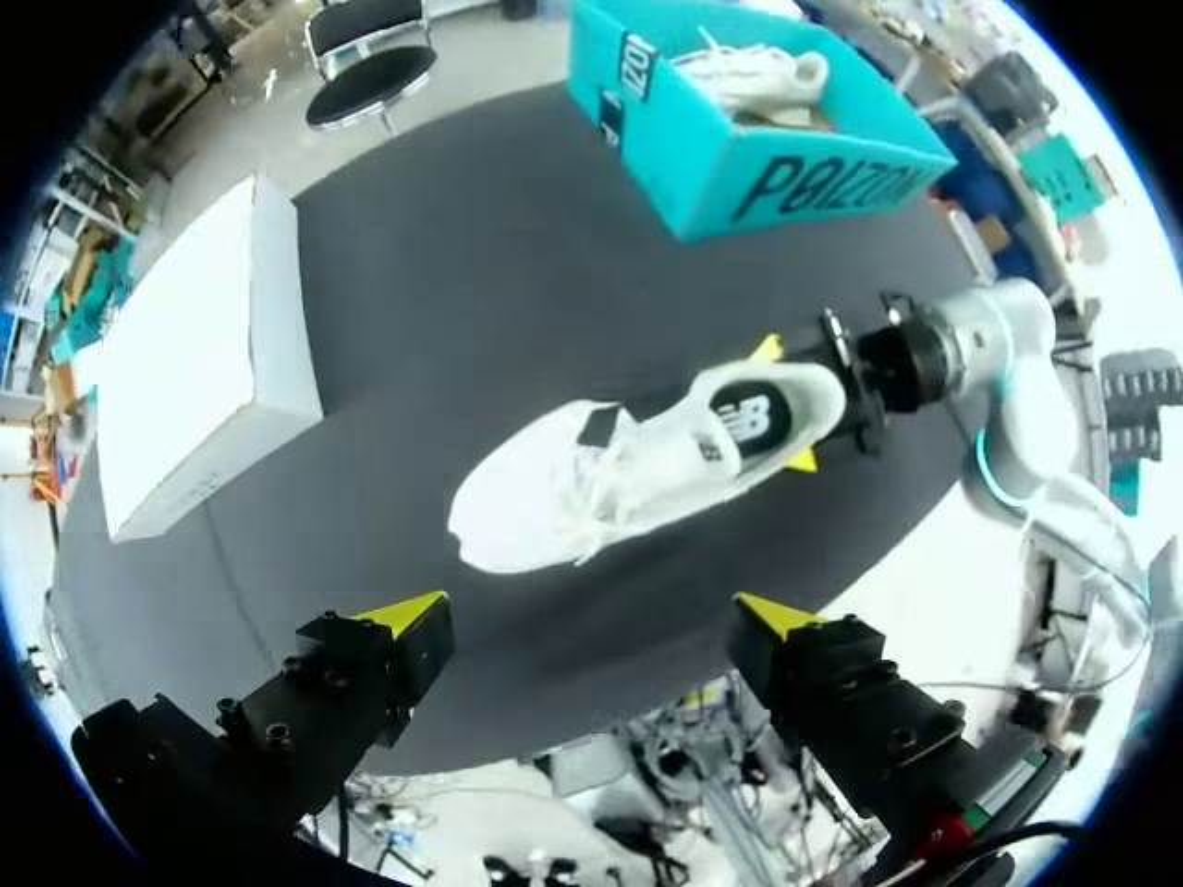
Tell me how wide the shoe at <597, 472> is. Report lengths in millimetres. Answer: Probably around 87 millimeters.
